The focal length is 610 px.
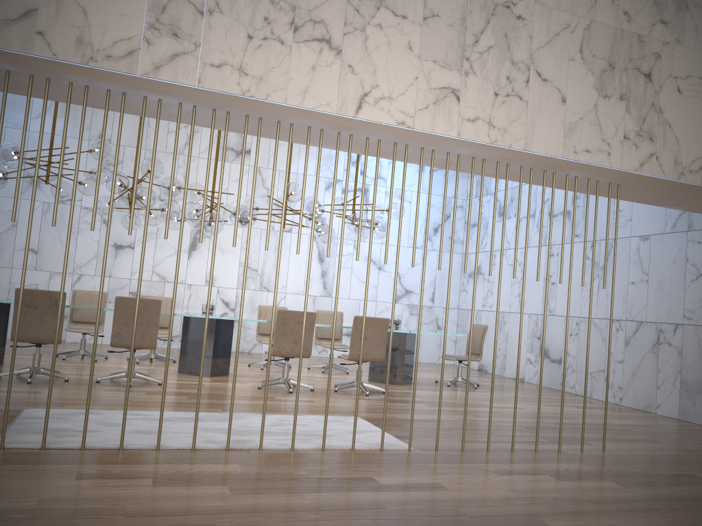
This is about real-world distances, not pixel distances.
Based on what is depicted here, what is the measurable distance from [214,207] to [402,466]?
16.5 ft

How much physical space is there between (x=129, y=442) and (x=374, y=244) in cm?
926

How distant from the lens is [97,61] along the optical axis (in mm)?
3918

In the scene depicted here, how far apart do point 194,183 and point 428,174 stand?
6192mm

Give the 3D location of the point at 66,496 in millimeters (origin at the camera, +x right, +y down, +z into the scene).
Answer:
(-1475, 1212, 3148)

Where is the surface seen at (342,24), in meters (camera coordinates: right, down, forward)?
(-0.06, -1.76, 4.49)

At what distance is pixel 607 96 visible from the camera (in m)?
5.27

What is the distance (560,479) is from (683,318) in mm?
4771

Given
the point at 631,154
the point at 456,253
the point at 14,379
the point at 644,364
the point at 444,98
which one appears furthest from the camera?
the point at 456,253

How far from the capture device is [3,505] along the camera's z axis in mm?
2960

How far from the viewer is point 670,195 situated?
6.14 m

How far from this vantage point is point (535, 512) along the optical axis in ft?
11.7

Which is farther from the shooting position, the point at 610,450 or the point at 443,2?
the point at 610,450

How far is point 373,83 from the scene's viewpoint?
455 centimetres

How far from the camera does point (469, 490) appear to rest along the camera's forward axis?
391 centimetres

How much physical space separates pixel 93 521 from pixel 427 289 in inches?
435

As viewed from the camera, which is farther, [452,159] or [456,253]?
[456,253]

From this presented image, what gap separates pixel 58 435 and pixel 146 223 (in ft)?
5.34

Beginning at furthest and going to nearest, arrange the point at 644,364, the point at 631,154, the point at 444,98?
the point at 644,364
the point at 631,154
the point at 444,98

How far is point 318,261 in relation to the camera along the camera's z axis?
41.6 ft

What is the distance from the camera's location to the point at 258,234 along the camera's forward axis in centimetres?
1229

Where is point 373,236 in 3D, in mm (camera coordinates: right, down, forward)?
(327, -376, 8650)
